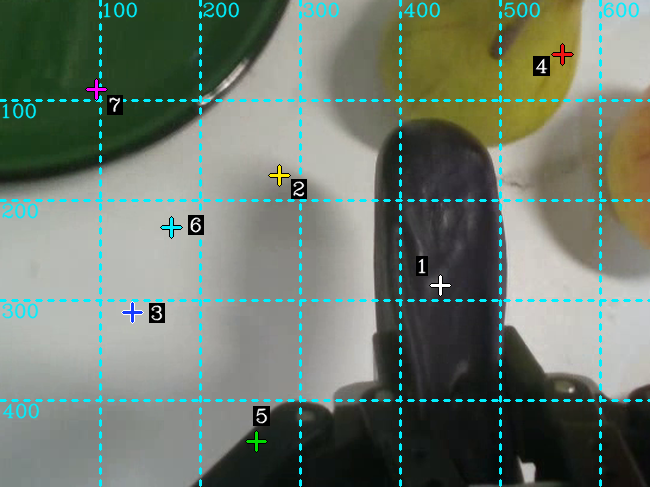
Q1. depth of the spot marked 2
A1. The camera is 11.2 inches from the spot marked 2.

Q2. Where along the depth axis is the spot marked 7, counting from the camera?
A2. Depth: 10.6 inches.

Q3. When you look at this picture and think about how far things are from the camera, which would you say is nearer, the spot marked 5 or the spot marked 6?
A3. the spot marked 5

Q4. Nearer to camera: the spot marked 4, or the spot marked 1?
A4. Should be the spot marked 1.

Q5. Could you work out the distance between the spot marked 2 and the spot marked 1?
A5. About 5.2 inches.

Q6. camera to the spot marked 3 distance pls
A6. The camera is 10.6 inches from the spot marked 3.

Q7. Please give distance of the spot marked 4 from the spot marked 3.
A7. approx 7.0 inches

